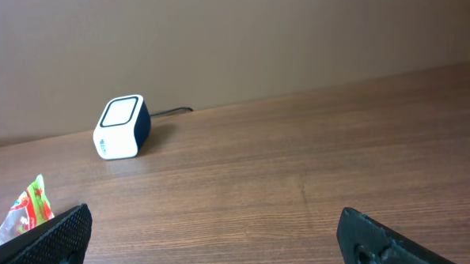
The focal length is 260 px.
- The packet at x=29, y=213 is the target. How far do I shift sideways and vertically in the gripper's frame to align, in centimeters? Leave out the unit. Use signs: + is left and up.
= (+25.3, -18.3)
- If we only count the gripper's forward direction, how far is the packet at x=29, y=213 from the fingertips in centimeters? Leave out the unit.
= 19.0
